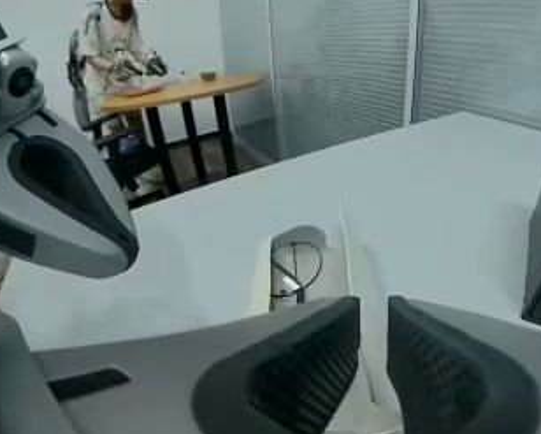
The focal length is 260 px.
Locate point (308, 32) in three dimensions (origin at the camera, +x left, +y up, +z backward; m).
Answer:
(-0.129, 0.901, -1.126)

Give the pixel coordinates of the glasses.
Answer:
(283, 274)

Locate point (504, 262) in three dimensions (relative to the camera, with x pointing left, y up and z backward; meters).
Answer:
(-0.205, -0.053, -0.181)

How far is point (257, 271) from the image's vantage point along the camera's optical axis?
0.227m

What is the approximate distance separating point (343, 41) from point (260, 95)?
3.225 feet

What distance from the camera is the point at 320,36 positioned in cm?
105.8

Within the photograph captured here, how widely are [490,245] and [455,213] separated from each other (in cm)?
6.2

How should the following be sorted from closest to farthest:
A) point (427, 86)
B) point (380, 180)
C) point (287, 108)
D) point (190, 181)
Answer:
point (380, 180), point (427, 86), point (287, 108), point (190, 181)

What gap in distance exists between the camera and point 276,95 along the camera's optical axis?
1.639 metres

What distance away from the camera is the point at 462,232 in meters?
0.226

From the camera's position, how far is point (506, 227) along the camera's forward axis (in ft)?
0.695

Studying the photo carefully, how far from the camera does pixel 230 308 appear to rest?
0.223m

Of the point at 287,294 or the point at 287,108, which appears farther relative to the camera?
the point at 287,108

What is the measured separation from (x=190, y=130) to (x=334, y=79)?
1.227 m

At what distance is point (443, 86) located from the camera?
63.8cm

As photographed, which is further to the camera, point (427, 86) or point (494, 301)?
point (427, 86)

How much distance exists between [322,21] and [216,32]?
5.218ft

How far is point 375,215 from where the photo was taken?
284 mm
